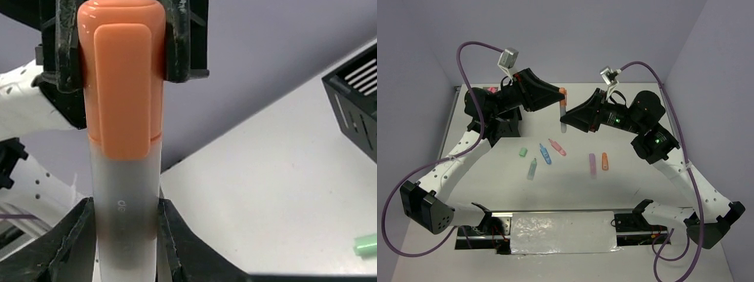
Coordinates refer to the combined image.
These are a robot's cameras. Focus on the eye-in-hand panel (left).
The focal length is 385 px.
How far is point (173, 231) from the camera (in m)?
0.11
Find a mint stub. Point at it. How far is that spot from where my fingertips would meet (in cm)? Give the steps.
Where the fingertips would meet: pixel (126, 207), depth: about 14.9 cm
Mint stub: pixel (372, 243), depth: about 50.5 cm
Ahead = object depth - fingertip depth = 50.5 - 14.9 = 35.6 cm
Right of the fingertips: about 31.4 cm
Down from the fingertips: about 9.4 cm
Total distance = sqrt(ahead^2 + right^2 + down^2) = sqrt(35.6^2 + 31.4^2 + 9.4^2) = 48.4 cm
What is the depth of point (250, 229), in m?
0.64
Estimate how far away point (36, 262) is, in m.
0.08
